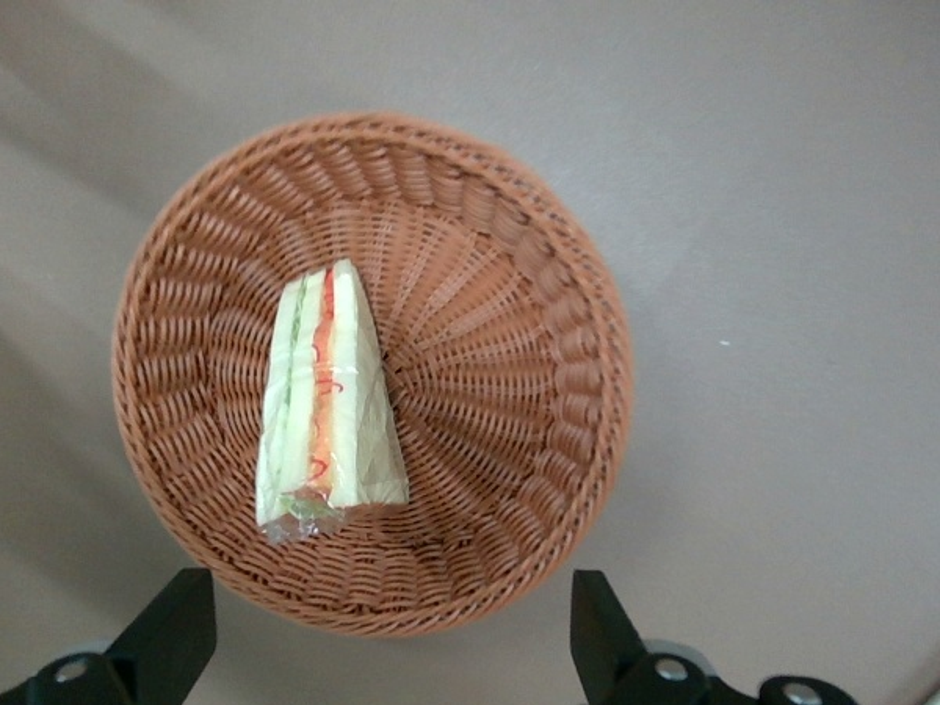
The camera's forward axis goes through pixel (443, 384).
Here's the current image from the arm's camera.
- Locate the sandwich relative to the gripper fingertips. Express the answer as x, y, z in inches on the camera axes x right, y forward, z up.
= (-1.7, 5.2, 1.7)
